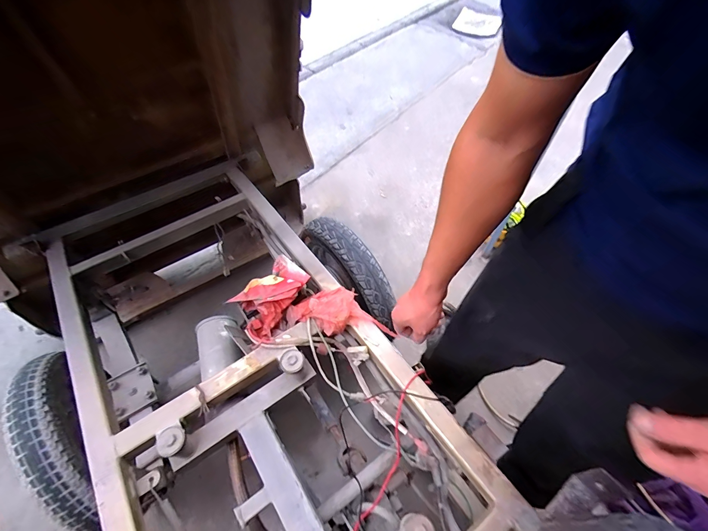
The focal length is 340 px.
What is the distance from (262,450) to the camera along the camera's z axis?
57.3cm

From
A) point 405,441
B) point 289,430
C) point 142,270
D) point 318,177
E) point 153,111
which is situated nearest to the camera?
point 405,441

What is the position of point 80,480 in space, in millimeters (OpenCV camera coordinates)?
(-479, 377, 587)

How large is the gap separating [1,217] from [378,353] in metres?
0.830

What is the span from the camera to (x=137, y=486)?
519 mm

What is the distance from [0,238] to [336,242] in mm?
743

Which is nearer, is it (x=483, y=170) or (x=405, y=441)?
(x=483, y=170)

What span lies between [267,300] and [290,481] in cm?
30.9

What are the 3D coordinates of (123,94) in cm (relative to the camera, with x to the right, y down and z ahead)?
(-46.5, -34.4, 67.7)

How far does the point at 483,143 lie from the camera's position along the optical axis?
337 millimetres

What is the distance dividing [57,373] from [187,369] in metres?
0.248

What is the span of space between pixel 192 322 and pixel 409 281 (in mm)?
790

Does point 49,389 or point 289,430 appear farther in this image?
point 289,430

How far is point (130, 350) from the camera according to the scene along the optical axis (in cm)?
80.0

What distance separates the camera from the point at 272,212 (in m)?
0.845

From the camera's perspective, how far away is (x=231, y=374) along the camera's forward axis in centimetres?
60.5

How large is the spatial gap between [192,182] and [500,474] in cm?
96.1

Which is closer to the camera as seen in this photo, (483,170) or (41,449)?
(483,170)

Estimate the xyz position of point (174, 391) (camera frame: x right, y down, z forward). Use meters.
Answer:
(-0.424, 0.300, 0.794)

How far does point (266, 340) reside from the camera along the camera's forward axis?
63.2 cm

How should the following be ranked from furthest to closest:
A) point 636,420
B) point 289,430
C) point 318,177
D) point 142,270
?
1. point 318,177
2. point 142,270
3. point 289,430
4. point 636,420

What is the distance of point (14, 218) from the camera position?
2.355ft

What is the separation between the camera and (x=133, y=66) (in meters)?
0.626
